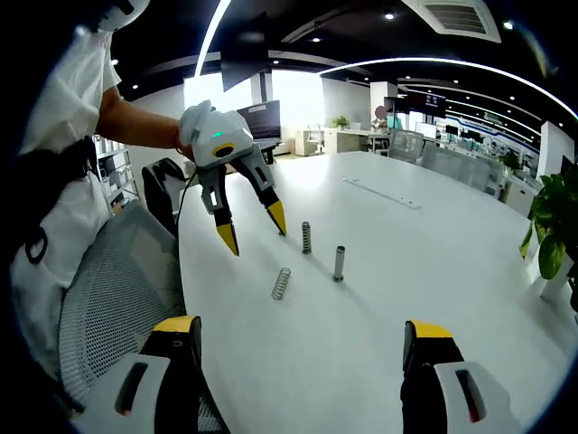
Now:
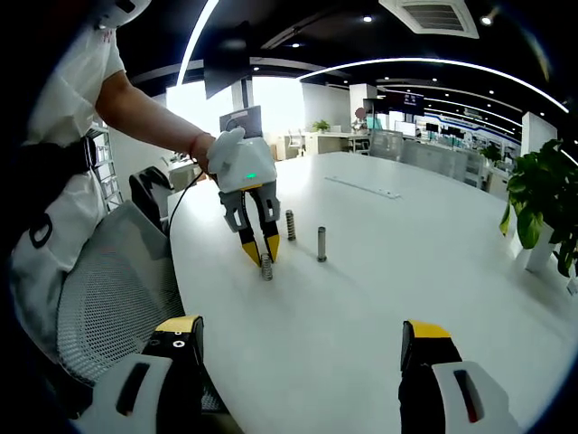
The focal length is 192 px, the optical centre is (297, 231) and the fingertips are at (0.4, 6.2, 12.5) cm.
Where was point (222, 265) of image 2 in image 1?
[230, 272]
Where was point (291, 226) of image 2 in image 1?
[307, 239]
